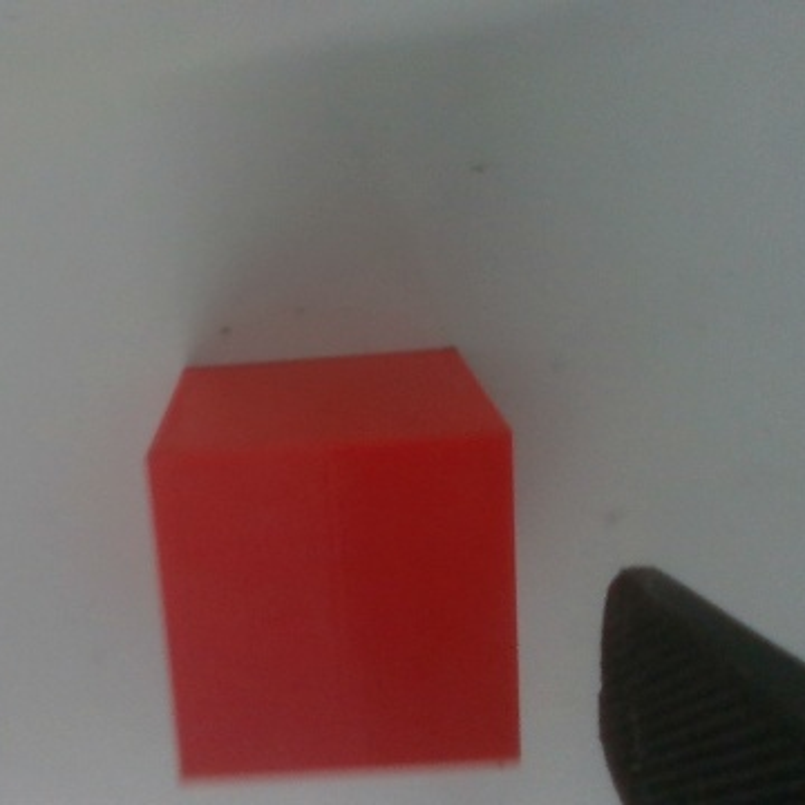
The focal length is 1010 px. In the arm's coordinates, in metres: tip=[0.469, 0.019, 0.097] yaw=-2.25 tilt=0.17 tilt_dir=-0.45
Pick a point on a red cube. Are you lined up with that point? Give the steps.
Red cube: at (332, 566)
Going straight down, the gripper lands at: (311, 581)
Gap right in the image: about 0.004 m
Gap up in the image: about 0.002 m
Image right, in the arm's axes = (cos(yaw), sin(yaw)) = (cos(-2.25), sin(-2.25)) = (-0.628, -0.778)
Image up, in the arm's axes = (-sin(yaw), cos(yaw)) = (0.778, -0.628)
Move = gap right * image right + gap up * image up = 0.004 * (-0.628, -0.778) + 0.002 * (0.778, -0.628) = (-0.001, -0.004) m
Target = tip + move = (0.469, 0.019) + (-0.001, -0.004) = (0.468, 0.015) m
Length of the move = sqrt((-0.001)^2 + (-0.004)^2) = 0.004 m
Lined up (within 0.02 m)? 0.004 < 0.02, so yes
